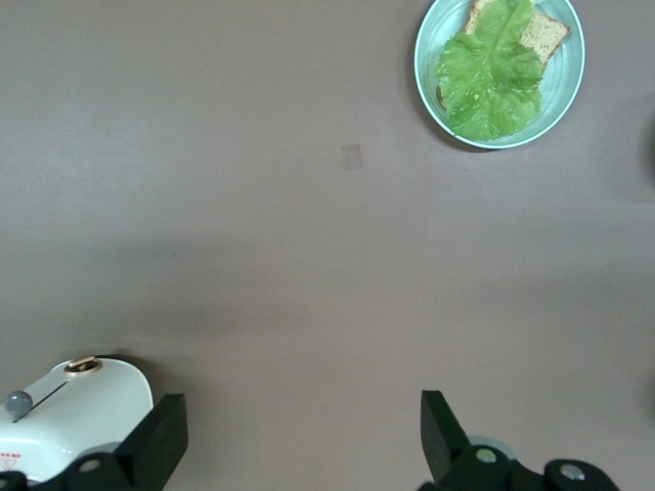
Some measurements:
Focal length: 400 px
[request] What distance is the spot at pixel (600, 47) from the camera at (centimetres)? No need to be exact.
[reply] roughly 48 cm
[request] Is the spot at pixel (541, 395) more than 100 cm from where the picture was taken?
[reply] no
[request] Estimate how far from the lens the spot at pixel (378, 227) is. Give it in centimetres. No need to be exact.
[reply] roughly 50 cm
